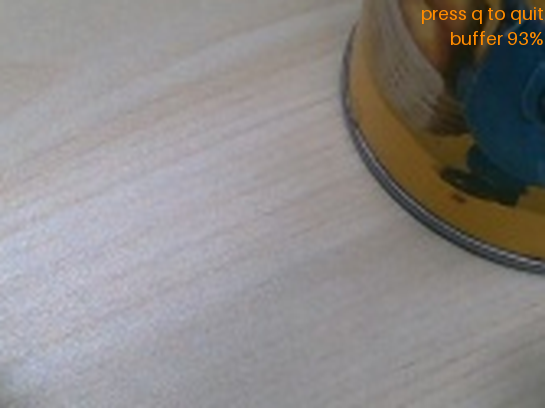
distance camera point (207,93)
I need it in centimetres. Approx. 12.6 cm.
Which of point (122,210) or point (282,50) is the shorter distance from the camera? Point (122,210).
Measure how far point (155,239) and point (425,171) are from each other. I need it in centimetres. Approx. 4.2 cm.
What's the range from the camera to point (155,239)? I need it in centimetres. Approx. 11.0 cm.
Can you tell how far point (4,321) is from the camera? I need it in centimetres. Approx. 10.1 cm.
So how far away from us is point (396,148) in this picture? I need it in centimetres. Approx. 11.0 cm.
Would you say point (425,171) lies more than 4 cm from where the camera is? Yes.
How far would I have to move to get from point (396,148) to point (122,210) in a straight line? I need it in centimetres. Approx. 4.4 cm.
